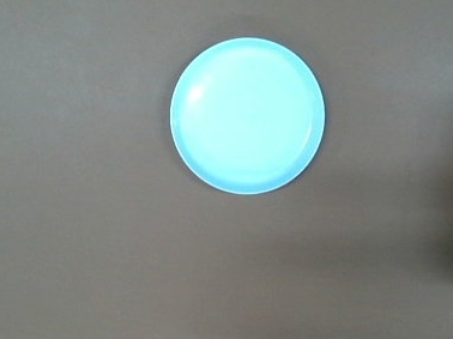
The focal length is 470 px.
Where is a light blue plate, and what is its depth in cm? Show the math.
Location: (246, 104)
Edges: (247, 38), (247, 193)
Apparent span = 193 - 38 = 155 px
Actual span ≈ 18.5 cm
Depth = focal length · actual span / apparent span = 470 · 18.5 / 155 = 56.1 cm
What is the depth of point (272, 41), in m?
0.56
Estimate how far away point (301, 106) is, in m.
0.57
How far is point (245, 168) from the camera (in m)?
0.58
